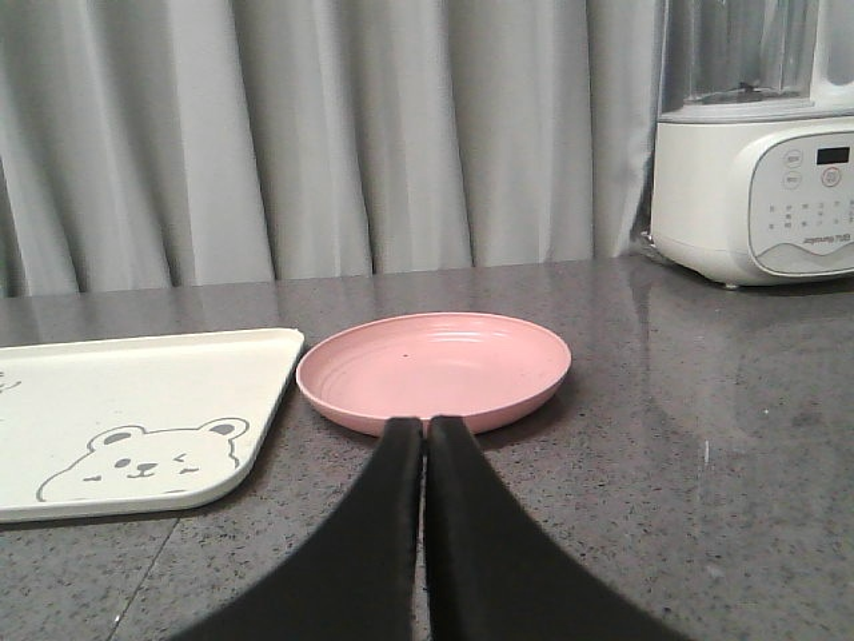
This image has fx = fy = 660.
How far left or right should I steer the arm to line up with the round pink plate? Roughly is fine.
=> Just about 48 millimeters to the right.
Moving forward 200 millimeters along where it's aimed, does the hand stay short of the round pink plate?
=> Yes
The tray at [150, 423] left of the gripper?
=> Yes
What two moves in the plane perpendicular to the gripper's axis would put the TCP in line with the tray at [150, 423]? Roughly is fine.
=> It's 190 millimeters to the left and 178 millimeters down in the gripper's frame.
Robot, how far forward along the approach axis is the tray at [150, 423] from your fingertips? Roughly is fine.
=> Something like 306 millimeters.
